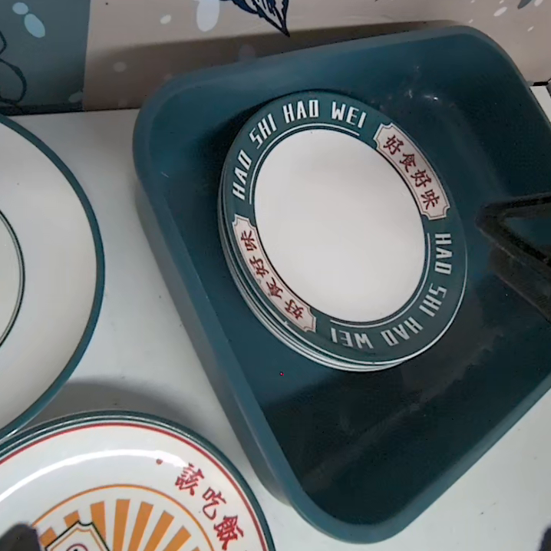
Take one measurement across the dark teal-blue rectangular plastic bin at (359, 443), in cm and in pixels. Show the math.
True size ≈ 24.7 cm
Opposite edges: (288, 53), (479, 456)
Size in pixels = sqrt((479 - 288)^2 + (456 - 53)^2) = 446 px
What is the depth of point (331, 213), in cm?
34.5
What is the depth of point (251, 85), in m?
0.317
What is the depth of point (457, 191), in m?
0.458
